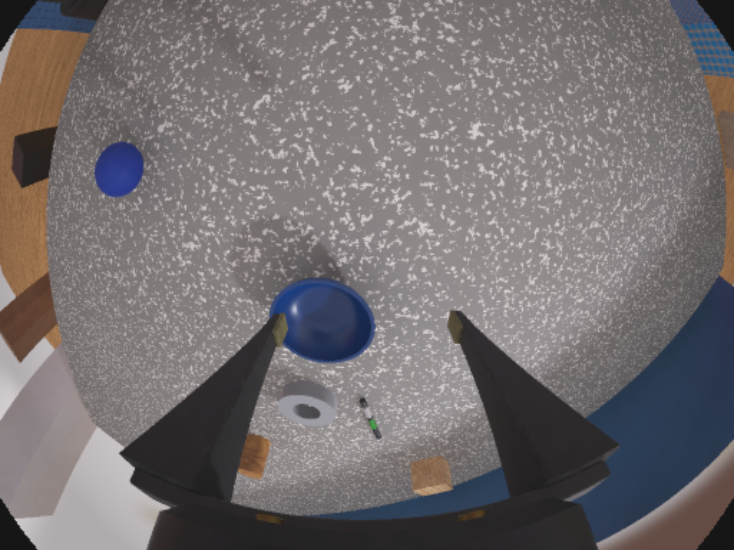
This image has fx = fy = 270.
Robot: what's my move to the pen in my own frame, on all axes in centimetres? Answer in a sentence.
=> It needs 0 cm right, 20 cm down and 8 cm forward.
Wrist camera view: which way, up or down, to aim the gripper at the spot at pixel x=316, y=35? Answer in a sentence.
=> Move the hand up.
tcp to the roll of tape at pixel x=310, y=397 along the approach axis, how far
Give it in centimetres. Tell me briefly.
=> Around 7 cm to go.
For a straight-on approach to the roll of tape, what lateral and vertical repositioning does the gripper need first in centimetres? Tell me briefly.
=> Just 6 cm left and 15 cm down.
Is the gripper pointing at the bowl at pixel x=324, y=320 tightly enough, meaning within 3.9 cm?
=> No
